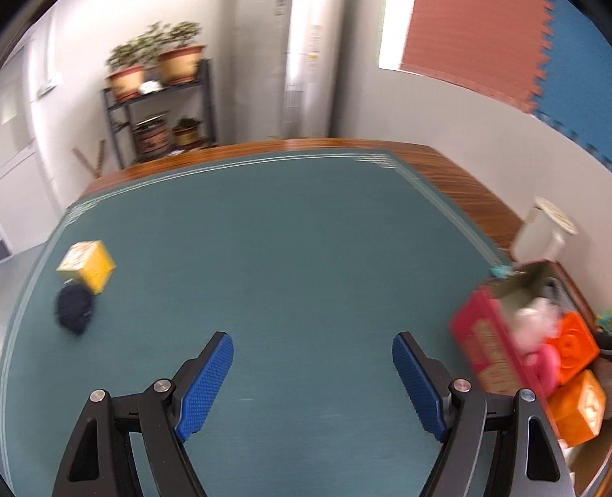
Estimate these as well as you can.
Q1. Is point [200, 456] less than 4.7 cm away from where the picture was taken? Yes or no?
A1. No

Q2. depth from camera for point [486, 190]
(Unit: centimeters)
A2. It's roughly 46.8 cm from the lens.

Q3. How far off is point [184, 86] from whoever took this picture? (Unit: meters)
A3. 0.949 m.

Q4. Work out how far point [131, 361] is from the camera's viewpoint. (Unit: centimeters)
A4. About 16.3 cm.

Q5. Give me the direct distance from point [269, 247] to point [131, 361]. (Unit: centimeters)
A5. Around 18.8 cm.

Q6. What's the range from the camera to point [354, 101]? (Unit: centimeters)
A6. 108.0 cm or so.

